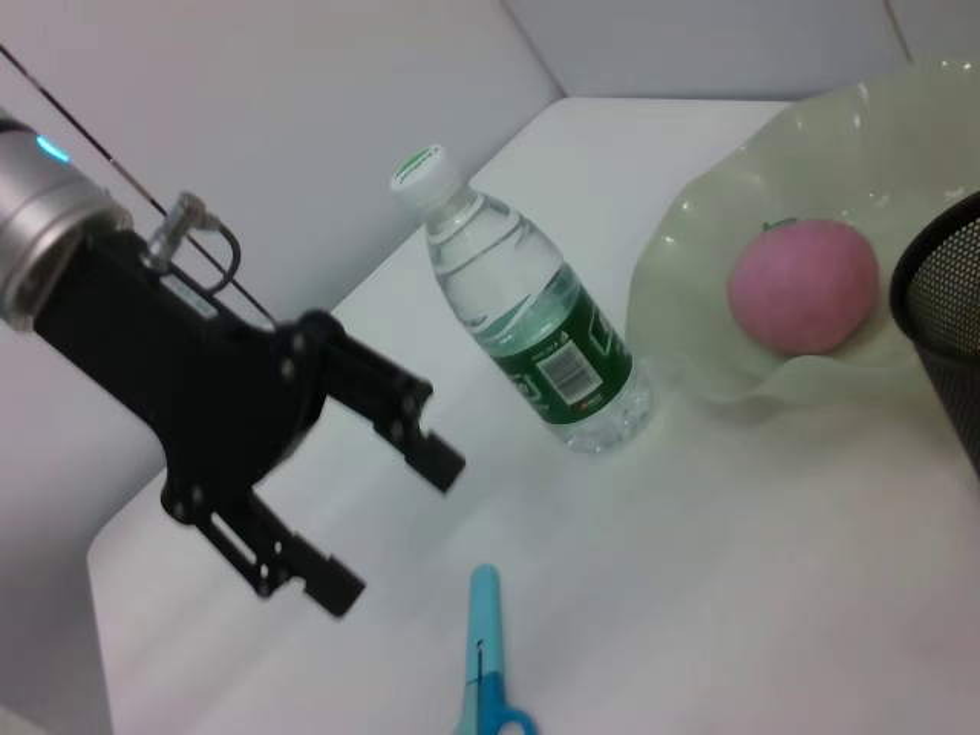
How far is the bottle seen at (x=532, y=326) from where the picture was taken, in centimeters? It's roughly 44.0 cm from the lens.
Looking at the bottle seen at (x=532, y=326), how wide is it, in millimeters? The bottle seen at (x=532, y=326): about 58 mm.
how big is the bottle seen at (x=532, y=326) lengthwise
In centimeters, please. close to 17.9 cm
